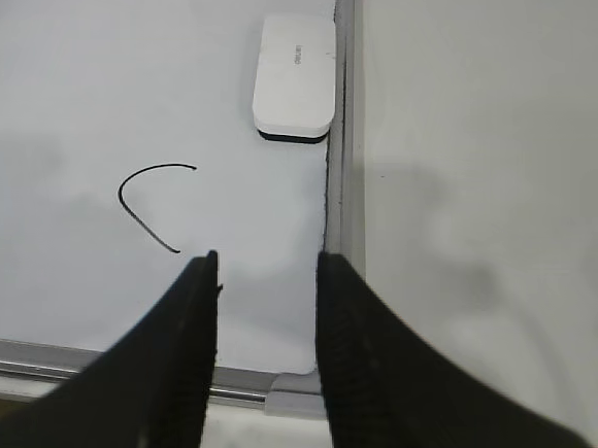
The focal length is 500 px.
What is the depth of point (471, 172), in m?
0.391
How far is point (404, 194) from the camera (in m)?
0.376
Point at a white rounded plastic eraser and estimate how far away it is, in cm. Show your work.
Location: (296, 69)
Opposite edges: (257, 72), (335, 79)
Size in the image = sqrt((335 - 257)^2 + (79 - 72)^2) = 78 px
True size: about 6.1 cm
Depth = focal length * true size / size in the image = 500 * 6.1 / 78 = 39.1 cm
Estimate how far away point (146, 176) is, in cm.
36.4
